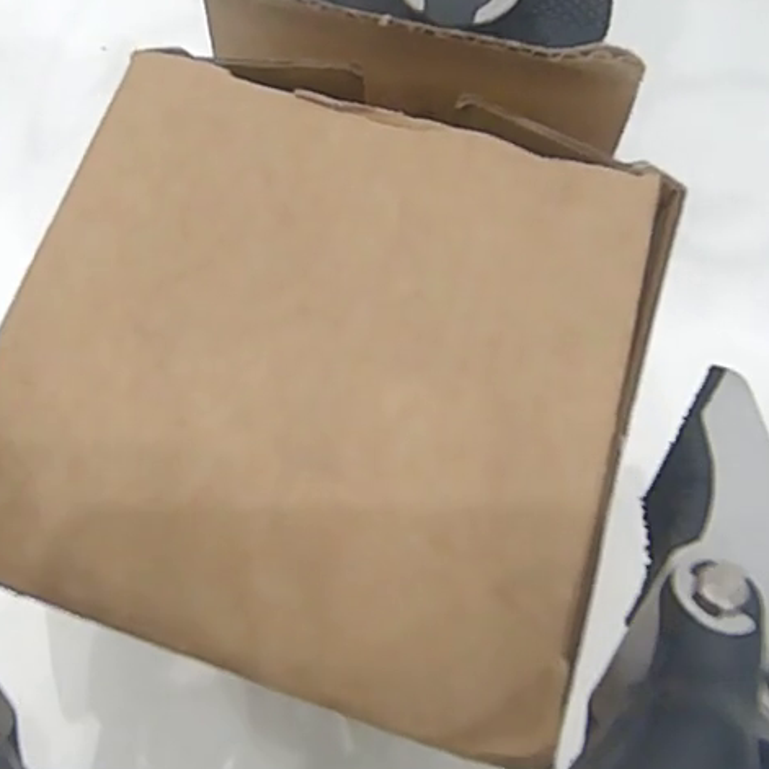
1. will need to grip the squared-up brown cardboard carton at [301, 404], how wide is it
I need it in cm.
8.2cm.
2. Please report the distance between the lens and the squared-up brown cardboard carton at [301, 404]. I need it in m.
0.098m.
